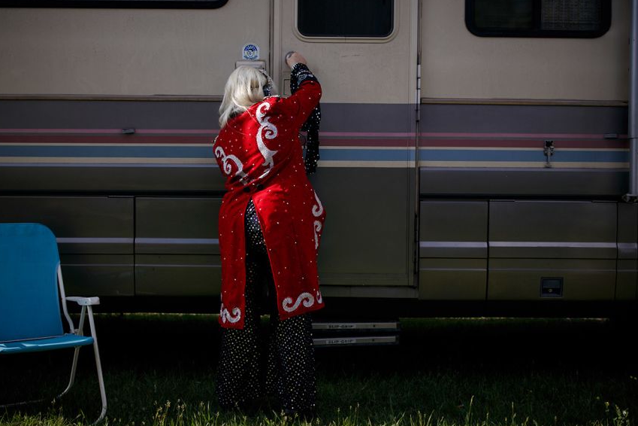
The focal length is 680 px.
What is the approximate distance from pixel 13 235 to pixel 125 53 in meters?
1.19

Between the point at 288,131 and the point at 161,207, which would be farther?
the point at 161,207

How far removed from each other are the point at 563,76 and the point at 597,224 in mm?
876

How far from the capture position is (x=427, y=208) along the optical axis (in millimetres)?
3924

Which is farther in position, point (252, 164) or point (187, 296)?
point (187, 296)

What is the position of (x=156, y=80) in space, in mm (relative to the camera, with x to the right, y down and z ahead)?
(-934, -759, 3896)

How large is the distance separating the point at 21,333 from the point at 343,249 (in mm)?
1792

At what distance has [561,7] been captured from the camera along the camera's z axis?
3930 millimetres

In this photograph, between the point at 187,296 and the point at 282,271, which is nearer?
the point at 282,271

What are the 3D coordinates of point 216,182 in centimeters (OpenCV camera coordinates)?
(-59, -18, 392)

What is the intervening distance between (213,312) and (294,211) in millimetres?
1106

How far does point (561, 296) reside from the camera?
398 cm

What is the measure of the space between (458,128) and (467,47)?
0.47 meters

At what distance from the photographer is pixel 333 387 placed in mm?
3955

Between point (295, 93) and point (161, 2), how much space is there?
3.44ft

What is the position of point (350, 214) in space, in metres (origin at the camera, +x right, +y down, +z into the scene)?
(0.18, 0.01, 3.92)

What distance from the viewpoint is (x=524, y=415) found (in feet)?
11.8

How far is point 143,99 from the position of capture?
3887 mm

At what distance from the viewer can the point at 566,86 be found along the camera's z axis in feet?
12.9

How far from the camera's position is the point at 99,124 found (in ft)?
12.8

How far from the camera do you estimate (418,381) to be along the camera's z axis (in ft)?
13.6
